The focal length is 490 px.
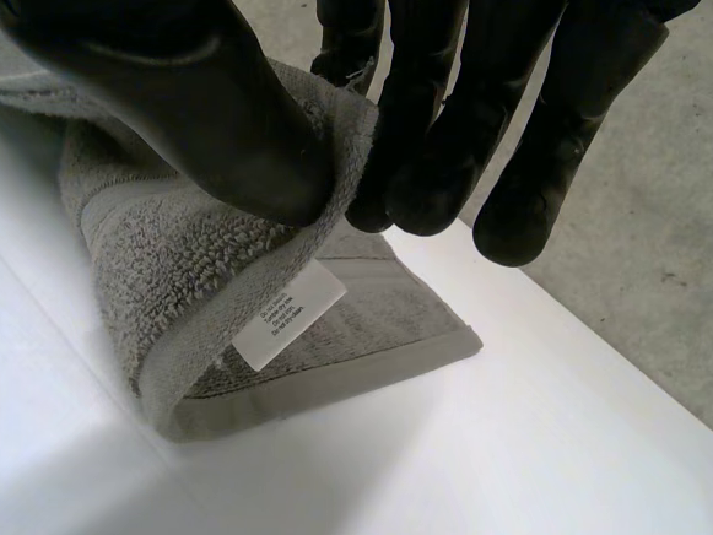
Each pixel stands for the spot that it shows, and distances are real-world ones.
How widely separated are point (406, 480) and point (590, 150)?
0.493 metres

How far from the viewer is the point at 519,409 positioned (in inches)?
12.83

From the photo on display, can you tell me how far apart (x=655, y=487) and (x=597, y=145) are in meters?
0.381

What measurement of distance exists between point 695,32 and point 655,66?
45mm

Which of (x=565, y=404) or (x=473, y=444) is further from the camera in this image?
(x=565, y=404)

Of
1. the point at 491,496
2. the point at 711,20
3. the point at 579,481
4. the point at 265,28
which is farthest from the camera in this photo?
the point at 265,28

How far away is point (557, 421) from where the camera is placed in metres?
0.341

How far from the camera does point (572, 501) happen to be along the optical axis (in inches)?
10.90

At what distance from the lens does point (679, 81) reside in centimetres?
51.8

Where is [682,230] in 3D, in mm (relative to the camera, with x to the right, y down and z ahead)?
(371, -43, 542)

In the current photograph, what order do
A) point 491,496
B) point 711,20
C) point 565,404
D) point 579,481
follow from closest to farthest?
point 491,496 < point 579,481 < point 565,404 < point 711,20

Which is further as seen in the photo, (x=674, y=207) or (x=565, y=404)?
(x=674, y=207)

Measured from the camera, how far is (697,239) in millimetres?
537

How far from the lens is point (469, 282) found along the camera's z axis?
1.626 feet

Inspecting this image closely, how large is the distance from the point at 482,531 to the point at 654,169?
488mm

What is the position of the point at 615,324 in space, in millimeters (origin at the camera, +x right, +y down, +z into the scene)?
(322, 71, 595)

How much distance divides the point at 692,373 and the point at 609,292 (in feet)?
0.429

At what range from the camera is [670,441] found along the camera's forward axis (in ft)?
1.477

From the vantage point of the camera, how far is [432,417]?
0.889ft

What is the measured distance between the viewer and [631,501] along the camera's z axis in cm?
31.7

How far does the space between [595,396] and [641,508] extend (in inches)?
4.59

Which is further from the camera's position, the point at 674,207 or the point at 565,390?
the point at 674,207

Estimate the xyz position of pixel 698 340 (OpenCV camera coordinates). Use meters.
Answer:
(0.398, 0.085, 0.554)
